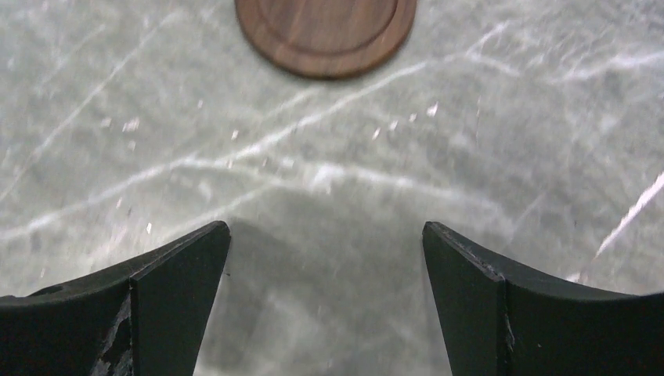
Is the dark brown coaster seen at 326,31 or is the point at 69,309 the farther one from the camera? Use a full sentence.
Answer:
In terms of distance to the camera, between the dark brown coaster seen at 326,31 and the point at 69,309 the larger belongs to the dark brown coaster seen at 326,31.
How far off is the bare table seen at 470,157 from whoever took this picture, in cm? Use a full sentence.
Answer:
Seen from the camera, the bare table seen at 470,157 lies at a depth of 16.2 centimeters.
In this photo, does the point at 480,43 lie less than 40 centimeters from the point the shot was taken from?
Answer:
Yes
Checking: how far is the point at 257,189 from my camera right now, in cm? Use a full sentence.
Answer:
In camera coordinates, the point at 257,189 has a depth of 15.8 centimeters.
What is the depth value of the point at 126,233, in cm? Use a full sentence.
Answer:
The point at 126,233 appears at a camera distance of 15.4 centimeters.
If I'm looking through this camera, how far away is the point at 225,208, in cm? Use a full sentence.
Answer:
Looking through the camera, the point at 225,208 is about 15.6 centimeters away.
